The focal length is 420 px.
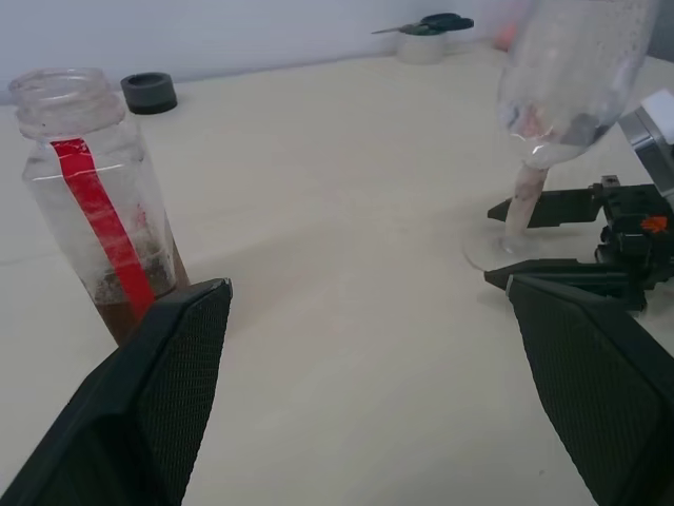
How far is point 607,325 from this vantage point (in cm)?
7.1

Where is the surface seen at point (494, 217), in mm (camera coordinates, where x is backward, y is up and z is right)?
(-327, 30, 123)

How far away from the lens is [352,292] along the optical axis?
0.926 ft

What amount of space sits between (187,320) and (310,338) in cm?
18.3

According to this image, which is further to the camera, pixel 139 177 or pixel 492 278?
pixel 492 278

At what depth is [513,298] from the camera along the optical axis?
103mm

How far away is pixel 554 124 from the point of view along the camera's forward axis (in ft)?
0.706

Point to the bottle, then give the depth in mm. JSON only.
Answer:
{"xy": [94, 212], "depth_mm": 172}

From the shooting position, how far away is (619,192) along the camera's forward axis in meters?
0.256

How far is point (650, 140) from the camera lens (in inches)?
7.73

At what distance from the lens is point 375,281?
0.950ft

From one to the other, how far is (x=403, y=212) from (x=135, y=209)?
0.225 m

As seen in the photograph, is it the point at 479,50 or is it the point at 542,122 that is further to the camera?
the point at 479,50

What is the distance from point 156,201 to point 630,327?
0.196m

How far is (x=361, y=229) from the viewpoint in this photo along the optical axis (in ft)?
1.101

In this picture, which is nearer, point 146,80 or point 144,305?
point 144,305

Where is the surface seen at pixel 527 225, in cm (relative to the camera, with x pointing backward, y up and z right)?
(-28.5, 2.1, 13.0)

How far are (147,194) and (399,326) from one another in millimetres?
160
